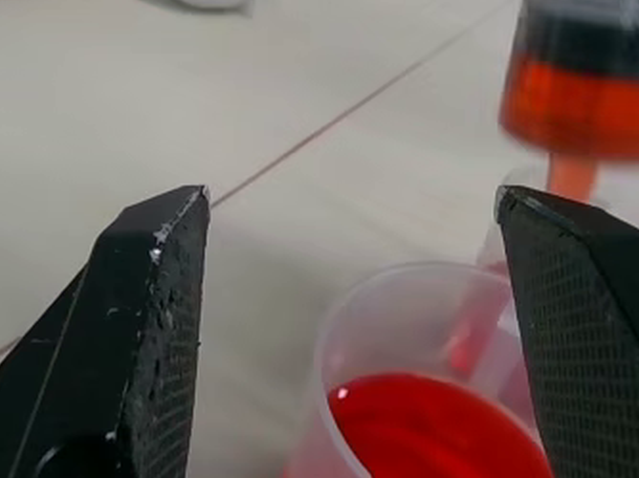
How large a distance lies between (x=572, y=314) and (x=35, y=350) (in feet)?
0.172

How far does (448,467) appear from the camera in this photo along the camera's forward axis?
0.812ft

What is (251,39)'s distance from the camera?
1.753 feet

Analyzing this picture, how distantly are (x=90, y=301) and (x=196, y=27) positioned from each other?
490mm

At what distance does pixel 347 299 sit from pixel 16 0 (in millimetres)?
402

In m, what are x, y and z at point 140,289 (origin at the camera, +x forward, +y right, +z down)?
(0.071, -0.017, 0.005)

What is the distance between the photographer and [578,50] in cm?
15.8

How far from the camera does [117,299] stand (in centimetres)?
7.0

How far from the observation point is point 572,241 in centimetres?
8.1

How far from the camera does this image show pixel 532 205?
9.6 cm

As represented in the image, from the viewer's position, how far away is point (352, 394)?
245mm

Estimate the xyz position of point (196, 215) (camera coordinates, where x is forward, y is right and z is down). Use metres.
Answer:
(0.092, -0.015, -0.003)

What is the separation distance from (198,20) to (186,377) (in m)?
0.496

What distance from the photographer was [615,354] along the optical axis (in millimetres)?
70

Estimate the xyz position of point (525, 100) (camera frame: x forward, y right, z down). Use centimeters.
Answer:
(16.9, 4.6, -3.1)

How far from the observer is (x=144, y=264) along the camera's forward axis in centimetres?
7.3
